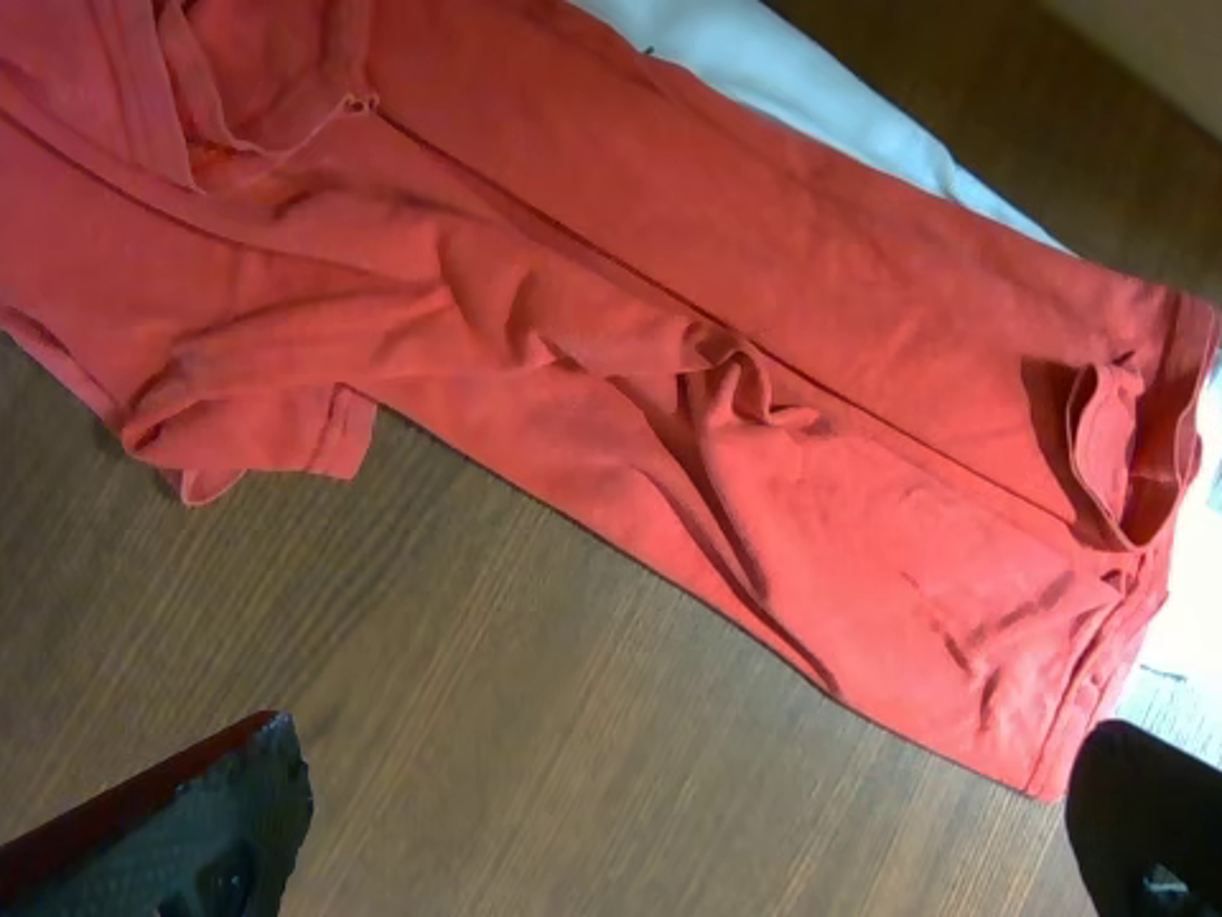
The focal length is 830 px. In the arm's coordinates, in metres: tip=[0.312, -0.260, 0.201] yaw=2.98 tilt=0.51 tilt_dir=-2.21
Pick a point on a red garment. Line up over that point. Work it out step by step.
Red garment: at (301, 212)
Going straight down, the gripper lands at: (546, 559)
Error right in the image ≈ -0.083 m
Error up in the image ≈ 0.117 m
Image right, in the arm's axes = (cos(yaw), sin(yaw)) = (cos(2.98), sin(2.98)) = (-0.987, 0.161)
Image up, in the arm's axes = (-sin(yaw), cos(yaw)) = (-0.161, -0.987)
Move = error right × image right + error up × image up = -0.083 × (-0.987, 0.161) + 0.117 × (-0.161, -0.987) = (0.063, -0.129) m
New position = tip + move = (0.312, -0.260) + (0.063, -0.129) = (0.375, -0.389) m
Length of the move = √(0.063² + (-0.129)²) = 0.144 m
Lined up to begin with (within 0.02 m)? 0.144 ≥ 0.02, so no
